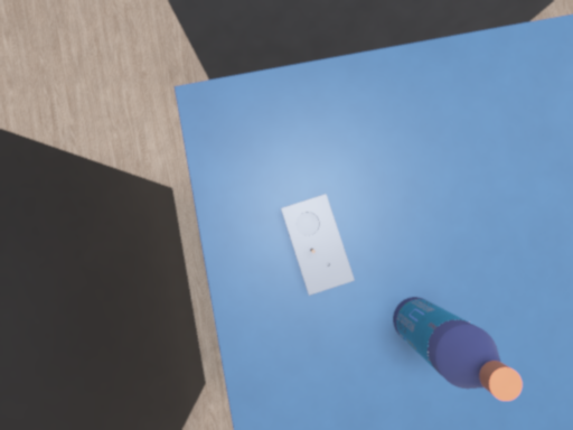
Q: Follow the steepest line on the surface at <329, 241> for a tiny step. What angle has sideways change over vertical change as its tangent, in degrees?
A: 90
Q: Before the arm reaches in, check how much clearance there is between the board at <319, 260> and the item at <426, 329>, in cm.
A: 8
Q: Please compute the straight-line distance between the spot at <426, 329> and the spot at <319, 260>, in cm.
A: 16
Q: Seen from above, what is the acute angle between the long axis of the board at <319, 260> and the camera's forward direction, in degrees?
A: 20
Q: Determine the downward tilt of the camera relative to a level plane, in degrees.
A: 88
